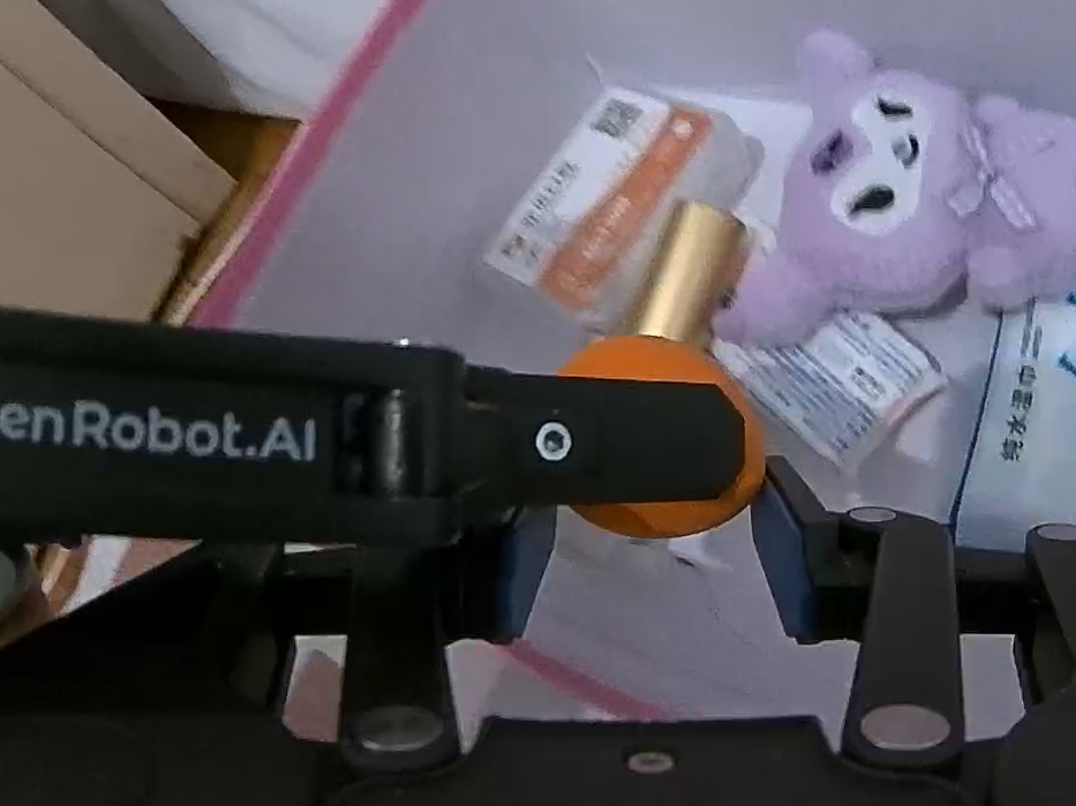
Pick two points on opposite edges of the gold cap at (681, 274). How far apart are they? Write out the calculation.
True span ~ 2.3 cm
Edge pixels: (652, 262), (725, 293)
Span in pixels = sqrt((725 - 652)**2 + (293 - 262)**2) = 79 px
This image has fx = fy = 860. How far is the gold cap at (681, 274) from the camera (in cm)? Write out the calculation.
Depth = focal length * true span / span in pixels = 860 * 2.3 / 79 = 25.0 cm
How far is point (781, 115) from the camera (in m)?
0.300
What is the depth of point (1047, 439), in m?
0.206
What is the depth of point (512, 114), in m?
0.300
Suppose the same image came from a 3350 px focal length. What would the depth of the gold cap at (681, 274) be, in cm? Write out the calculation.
Depth = focal length * true span / span in pixels = 3350 * 2.3 / 79 = 97.5 cm
